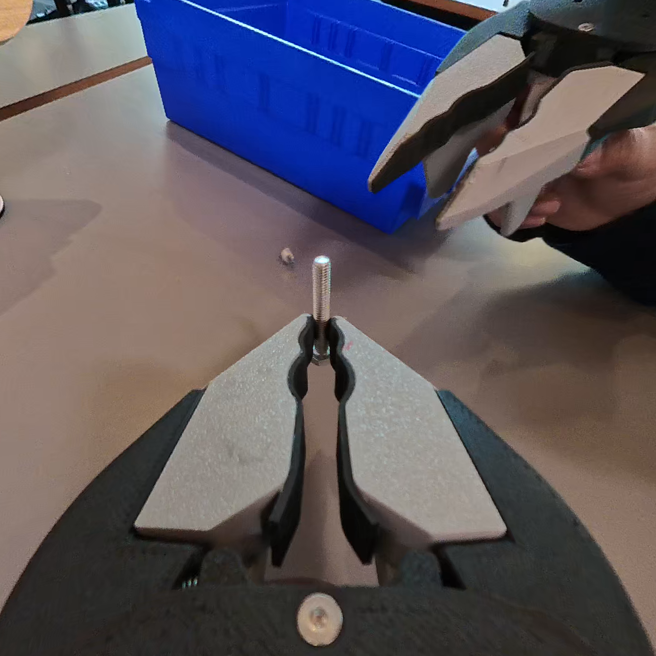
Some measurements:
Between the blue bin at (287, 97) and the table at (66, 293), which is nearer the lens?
In the comparison between the table at (66, 293) and the blue bin at (287, 97), the closer to the camera is the table.
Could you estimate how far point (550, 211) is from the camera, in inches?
Point (550, 211) has a depth from the camera of 9.3 inches.
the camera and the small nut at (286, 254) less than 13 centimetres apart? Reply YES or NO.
NO
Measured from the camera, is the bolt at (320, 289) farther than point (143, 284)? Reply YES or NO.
NO
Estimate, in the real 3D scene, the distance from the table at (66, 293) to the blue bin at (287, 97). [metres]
The table at (66, 293) and the blue bin at (287, 97) are 0.208 metres apart.
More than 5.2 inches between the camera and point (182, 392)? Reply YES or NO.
YES
